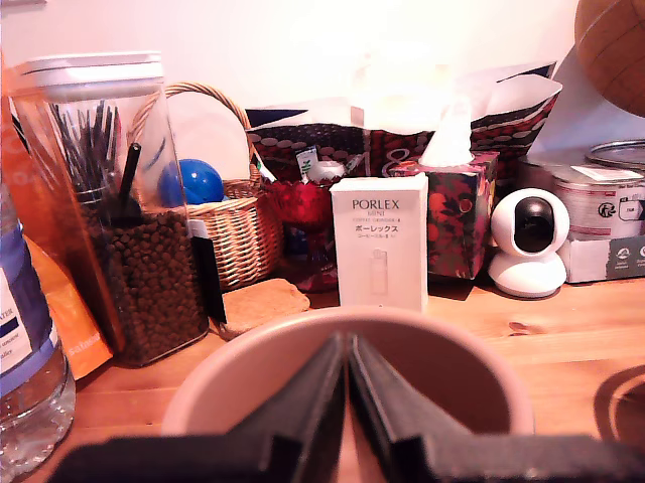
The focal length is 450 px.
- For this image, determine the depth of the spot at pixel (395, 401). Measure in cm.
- Close to 8.9 centimeters.
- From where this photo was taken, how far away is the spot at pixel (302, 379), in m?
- 0.100 meters, roughly.
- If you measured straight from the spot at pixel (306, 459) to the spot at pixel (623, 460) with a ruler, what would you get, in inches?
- Just about 1.8 inches.
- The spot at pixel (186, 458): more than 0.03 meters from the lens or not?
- yes
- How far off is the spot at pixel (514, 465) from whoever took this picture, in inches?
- The camera is 2.1 inches from the spot at pixel (514, 465).
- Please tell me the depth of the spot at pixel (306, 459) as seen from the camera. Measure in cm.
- Somewhere near 7.7 centimeters.
